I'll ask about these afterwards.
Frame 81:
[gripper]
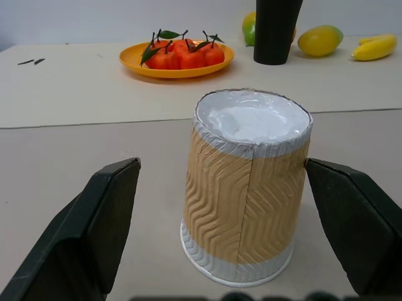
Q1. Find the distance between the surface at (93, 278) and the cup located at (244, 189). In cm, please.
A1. approx 6.4 centimetres

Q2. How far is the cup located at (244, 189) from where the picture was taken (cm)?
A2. Roughly 10.4 centimetres from the viewpoint.

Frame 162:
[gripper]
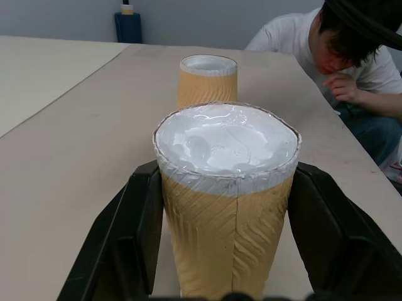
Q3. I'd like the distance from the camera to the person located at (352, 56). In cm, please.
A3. Estimated at 68.5 centimetres.

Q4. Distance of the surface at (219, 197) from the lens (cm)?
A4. That's 7.1 centimetres.

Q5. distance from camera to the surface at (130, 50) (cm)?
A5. 55.5 centimetres from the camera.

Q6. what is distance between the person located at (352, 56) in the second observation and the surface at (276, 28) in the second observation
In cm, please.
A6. My estimate is 28.9 centimetres.

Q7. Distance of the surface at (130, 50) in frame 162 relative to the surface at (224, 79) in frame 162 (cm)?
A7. Best guess: 41.7 centimetres.

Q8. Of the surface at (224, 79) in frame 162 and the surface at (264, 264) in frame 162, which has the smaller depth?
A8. The surface at (264, 264) in frame 162 is the nearer one.

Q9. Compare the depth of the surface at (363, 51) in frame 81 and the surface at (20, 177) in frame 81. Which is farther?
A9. The surface at (363, 51) in frame 81 sits farther back.

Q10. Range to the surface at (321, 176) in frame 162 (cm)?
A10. Maybe 8.0 centimetres.

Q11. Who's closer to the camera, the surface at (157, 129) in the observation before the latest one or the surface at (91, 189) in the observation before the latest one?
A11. The surface at (91, 189) in the observation before the latest one is nearer the lens.

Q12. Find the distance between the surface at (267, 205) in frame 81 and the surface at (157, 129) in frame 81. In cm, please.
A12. roughly 16.7 centimetres

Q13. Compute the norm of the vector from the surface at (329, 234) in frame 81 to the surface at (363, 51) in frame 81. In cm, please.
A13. Straight line: 48.4 centimetres.

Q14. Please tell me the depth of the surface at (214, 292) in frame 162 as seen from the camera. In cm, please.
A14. I'd estimate 8.9 centimetres.

